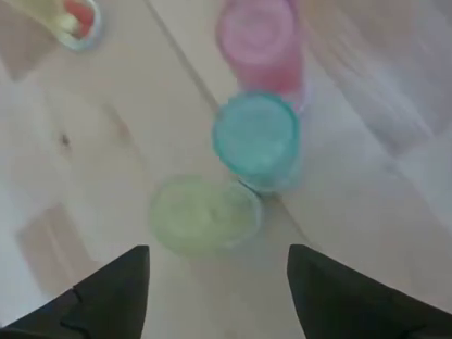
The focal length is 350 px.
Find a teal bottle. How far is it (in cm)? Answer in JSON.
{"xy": [256, 137], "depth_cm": 9.2}
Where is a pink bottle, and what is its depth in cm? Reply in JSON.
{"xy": [260, 44], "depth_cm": 9.3}
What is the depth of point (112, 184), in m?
0.177
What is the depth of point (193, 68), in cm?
16.4
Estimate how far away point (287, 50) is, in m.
0.094
